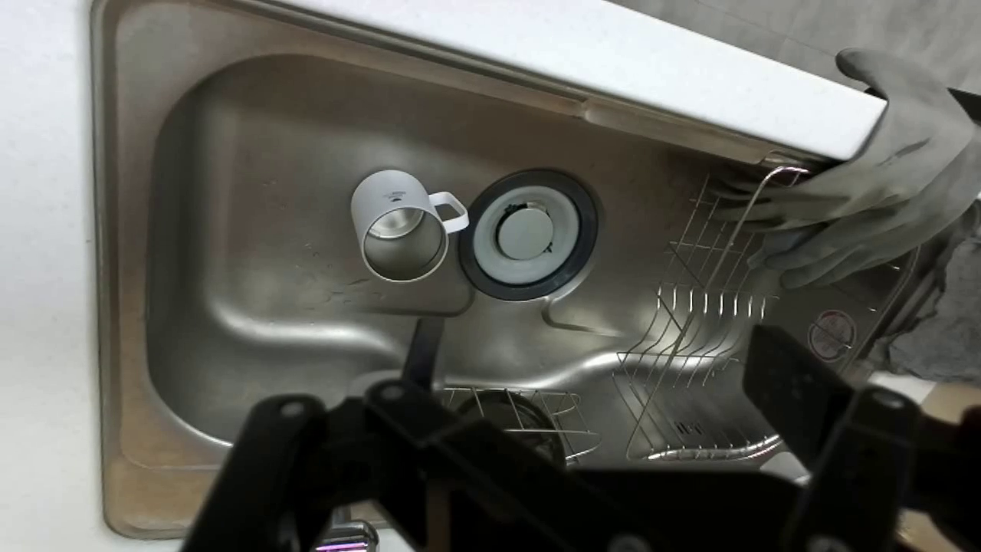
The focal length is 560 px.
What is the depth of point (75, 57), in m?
0.32
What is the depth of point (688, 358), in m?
0.86
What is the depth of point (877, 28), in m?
0.73
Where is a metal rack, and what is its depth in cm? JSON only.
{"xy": [716, 300], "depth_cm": 78.9}
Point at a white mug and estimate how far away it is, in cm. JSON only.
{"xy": [403, 231], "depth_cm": 63.5}
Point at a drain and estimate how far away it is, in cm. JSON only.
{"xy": [526, 246], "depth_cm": 73.6}
